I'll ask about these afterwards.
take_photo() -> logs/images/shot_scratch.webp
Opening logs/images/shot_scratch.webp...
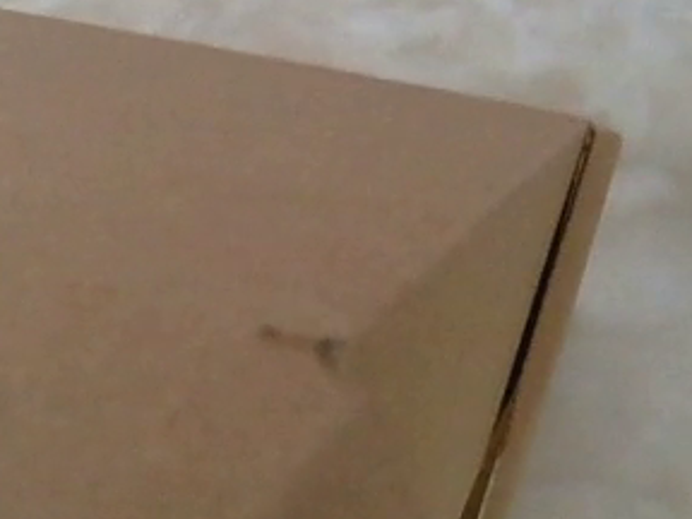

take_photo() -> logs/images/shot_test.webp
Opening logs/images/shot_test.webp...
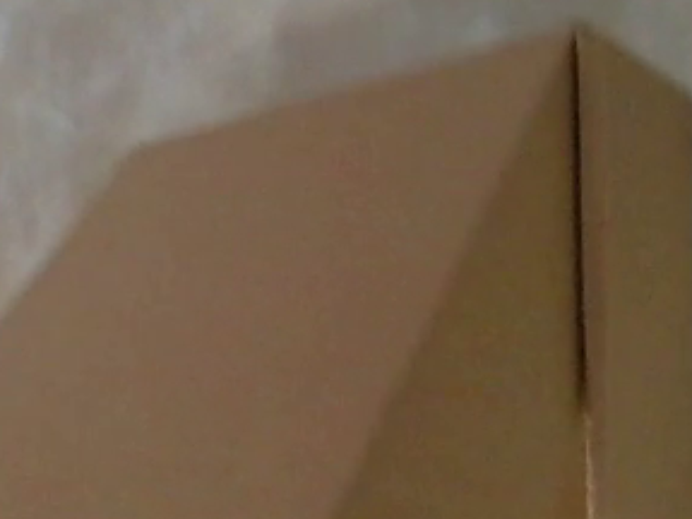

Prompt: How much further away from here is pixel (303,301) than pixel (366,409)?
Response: By about 3.0cm.

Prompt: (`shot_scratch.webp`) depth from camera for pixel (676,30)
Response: 27.3cm.

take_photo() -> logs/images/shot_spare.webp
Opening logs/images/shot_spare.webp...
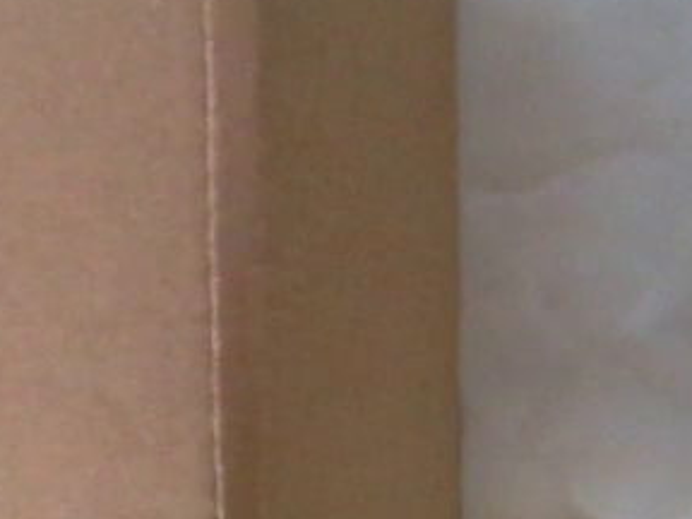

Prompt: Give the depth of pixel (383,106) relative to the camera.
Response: Roughly 10.8cm from the viewpoint.

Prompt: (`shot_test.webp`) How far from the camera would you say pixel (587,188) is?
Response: Maybe 18.6cm.

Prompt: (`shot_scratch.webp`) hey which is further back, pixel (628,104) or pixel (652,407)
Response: Pixel (628,104) is the more distant one.

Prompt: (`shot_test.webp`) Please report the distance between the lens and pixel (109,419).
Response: Depth: 17.8cm.

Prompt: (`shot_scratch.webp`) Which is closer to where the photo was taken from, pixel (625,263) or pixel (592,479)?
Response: Pixel (592,479), it seems.

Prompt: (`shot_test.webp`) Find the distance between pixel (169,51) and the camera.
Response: Depth: 35.6cm.

